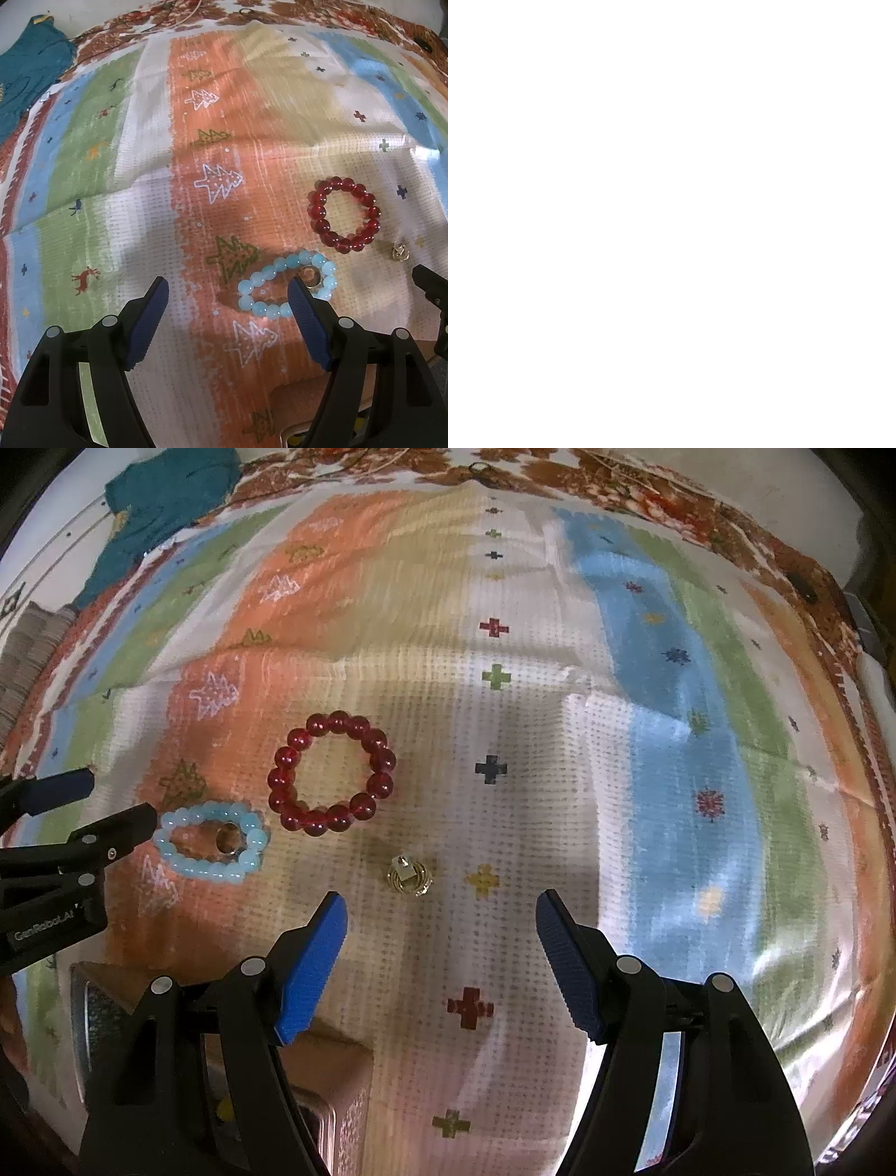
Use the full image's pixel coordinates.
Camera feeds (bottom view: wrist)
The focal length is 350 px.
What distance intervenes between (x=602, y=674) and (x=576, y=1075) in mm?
222

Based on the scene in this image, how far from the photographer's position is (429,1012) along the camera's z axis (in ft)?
0.44

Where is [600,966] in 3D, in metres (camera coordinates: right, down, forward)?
(0.040, 0.039, 0.076)

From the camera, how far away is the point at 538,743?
0.17 m

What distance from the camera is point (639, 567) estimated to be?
0.26 m

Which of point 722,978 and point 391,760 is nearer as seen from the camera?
point 722,978

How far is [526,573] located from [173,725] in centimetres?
30.3

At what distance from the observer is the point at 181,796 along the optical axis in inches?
6.65

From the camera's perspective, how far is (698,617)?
0.787 feet

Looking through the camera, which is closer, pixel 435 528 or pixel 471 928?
pixel 471 928

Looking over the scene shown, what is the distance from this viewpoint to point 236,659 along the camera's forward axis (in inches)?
7.59

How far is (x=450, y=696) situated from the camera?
0.19 m

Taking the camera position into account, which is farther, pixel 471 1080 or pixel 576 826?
pixel 576 826

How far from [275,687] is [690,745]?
0.27m

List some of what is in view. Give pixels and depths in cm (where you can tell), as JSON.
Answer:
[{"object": "red bead bracelet", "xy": [331, 772]}, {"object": "light blue bead bracelet", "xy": [209, 847]}, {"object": "box-like container", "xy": [331, 1080], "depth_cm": 11.2}]

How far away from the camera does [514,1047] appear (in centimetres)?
12.2

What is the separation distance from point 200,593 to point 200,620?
0.06 meters

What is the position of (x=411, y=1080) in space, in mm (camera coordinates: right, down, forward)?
(-16, 119, 120)
